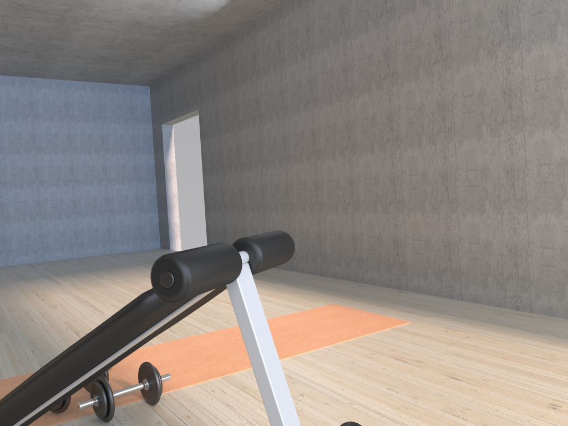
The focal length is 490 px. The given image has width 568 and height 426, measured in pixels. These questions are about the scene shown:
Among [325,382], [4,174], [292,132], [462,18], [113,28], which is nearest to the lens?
[325,382]

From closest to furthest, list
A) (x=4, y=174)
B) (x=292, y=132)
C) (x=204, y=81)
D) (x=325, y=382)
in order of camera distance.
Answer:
(x=325, y=382), (x=292, y=132), (x=204, y=81), (x=4, y=174)

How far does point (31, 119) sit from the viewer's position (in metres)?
7.36

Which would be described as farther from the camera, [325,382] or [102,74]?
[102,74]

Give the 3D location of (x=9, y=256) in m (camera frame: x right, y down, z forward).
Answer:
(-4.02, 0.64, 7.20)

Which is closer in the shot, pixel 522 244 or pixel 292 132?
pixel 522 244

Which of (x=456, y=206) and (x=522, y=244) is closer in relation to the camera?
(x=522, y=244)

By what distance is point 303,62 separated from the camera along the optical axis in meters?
4.79

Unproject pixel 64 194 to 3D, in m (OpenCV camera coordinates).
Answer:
(-3.40, -0.28, 7.62)

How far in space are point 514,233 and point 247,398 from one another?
80.6 inches

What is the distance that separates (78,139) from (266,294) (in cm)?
513

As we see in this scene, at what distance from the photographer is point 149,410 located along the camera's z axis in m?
1.97

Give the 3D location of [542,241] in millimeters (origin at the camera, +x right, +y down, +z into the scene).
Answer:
(1562, 169, 2976)

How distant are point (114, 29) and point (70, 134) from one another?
8.96 feet

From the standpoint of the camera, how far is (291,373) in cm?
228

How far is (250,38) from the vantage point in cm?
556

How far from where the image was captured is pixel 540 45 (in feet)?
9.52

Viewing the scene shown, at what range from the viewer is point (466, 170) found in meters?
3.38

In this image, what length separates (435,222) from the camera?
3622mm

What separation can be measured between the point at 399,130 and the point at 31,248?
5978 millimetres

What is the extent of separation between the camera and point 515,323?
2.87m

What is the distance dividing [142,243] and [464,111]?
20.5 feet

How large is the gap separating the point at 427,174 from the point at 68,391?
2956 millimetres
